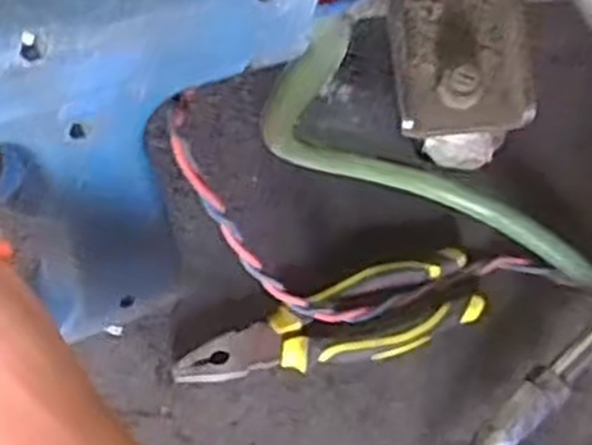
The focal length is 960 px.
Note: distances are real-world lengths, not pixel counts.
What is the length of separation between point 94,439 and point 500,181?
0.456 m

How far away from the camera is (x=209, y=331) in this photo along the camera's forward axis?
615 mm

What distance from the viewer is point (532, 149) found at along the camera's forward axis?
0.654 meters

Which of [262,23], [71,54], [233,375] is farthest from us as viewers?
[233,375]

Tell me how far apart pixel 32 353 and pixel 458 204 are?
0.428m

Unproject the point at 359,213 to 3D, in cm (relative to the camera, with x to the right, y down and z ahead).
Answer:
(4.1, -0.5, 64.5)

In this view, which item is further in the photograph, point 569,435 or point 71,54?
point 569,435

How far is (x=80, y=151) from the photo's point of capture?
11.22 inches

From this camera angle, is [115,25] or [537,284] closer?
[115,25]

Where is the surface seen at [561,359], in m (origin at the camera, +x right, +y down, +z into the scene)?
(0.161, 0.085, 0.611)

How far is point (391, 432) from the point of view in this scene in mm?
612

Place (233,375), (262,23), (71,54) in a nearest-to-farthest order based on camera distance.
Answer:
(71,54), (262,23), (233,375)

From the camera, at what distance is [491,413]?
2.061 feet

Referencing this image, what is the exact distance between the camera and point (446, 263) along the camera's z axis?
0.634 m

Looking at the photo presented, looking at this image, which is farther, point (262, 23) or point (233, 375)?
point (233, 375)

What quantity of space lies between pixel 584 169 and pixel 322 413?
0.757 feet

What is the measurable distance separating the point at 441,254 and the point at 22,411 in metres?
0.435

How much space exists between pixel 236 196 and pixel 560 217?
0.694ft

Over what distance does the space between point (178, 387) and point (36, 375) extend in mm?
369

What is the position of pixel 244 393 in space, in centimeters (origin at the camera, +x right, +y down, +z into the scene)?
(-3.3, 10.9, 61.4)

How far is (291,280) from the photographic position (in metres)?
0.630

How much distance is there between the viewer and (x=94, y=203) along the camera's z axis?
0.995ft

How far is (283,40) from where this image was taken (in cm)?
29.6
